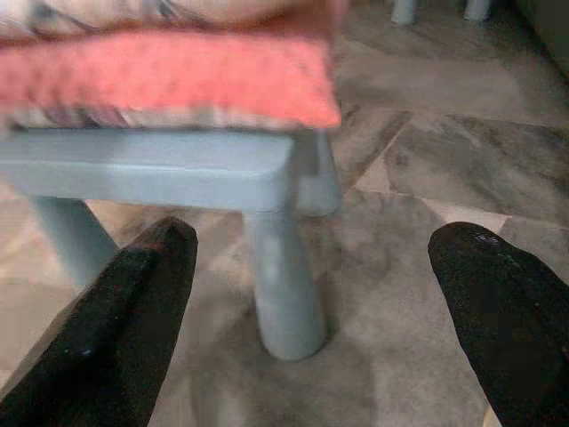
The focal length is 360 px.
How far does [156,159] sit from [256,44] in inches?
4.90

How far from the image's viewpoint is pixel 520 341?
2.65 inches

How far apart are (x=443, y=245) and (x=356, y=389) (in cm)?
41.7

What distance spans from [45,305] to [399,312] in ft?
1.85

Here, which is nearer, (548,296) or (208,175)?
(548,296)

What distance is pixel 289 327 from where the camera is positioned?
0.43m

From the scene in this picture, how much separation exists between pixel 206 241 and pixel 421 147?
19.93 inches

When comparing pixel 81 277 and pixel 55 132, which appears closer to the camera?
pixel 55 132

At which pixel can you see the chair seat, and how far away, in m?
(152, 165), 0.301 m

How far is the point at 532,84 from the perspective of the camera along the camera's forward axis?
0.93 m

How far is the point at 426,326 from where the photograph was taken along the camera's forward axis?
0.50m

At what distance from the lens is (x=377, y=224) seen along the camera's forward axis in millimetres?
655

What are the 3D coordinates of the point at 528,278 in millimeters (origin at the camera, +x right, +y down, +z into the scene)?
(46, 13, 68)

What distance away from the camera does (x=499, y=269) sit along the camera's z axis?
0.235 feet

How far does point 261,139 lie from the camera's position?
0.29 metres

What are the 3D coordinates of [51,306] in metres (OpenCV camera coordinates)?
(-0.383, 0.161, 0.594)

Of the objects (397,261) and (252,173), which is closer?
(252,173)

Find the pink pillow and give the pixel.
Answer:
(168,81)

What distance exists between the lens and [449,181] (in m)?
0.72
